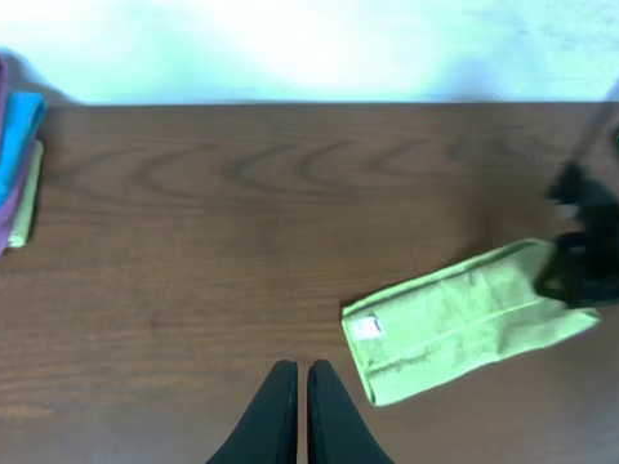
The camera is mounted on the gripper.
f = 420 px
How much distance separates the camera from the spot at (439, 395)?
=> about 20 inches
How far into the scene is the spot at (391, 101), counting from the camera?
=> about 26 inches
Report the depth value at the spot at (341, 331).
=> about 20 inches
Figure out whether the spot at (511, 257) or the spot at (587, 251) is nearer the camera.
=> the spot at (587, 251)
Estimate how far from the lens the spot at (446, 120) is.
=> about 26 inches
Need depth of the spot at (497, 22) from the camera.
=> about 22 inches
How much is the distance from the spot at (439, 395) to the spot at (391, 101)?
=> about 17 inches
